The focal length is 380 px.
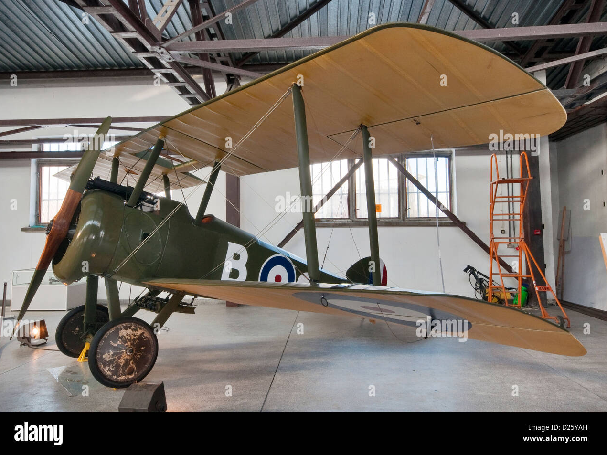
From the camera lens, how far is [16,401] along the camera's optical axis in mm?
2805

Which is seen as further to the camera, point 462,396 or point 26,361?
point 26,361

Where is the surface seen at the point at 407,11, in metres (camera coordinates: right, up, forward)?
(1.79, 3.74, 6.53)

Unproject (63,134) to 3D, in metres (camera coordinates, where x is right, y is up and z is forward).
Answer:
(-5.47, 2.13, 8.55)

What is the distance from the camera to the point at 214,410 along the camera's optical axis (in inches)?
102

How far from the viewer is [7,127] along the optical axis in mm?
8561

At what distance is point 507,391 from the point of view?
297 cm

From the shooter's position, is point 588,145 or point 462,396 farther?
point 588,145

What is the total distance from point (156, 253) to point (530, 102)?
10.8ft

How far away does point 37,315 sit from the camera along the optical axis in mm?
6658

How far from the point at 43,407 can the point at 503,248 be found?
312 inches

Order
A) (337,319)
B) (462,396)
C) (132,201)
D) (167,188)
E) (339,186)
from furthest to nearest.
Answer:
1. (339,186)
2. (337,319)
3. (167,188)
4. (132,201)
5. (462,396)

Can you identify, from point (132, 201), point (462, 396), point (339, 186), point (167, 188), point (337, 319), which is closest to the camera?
point (462, 396)

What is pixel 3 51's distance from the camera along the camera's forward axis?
757cm

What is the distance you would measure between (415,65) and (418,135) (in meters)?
1.61

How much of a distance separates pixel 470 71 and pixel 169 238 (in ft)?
9.41

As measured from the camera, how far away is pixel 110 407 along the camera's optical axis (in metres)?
2.71

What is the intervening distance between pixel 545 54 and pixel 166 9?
7.16 m

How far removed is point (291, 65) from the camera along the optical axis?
96.1 inches

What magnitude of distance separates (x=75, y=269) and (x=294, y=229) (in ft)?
16.6

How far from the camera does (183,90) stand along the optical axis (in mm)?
6306

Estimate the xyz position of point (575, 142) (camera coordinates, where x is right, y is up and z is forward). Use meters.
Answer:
(6.01, 1.88, 8.37)

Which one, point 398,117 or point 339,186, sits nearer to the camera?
point 398,117
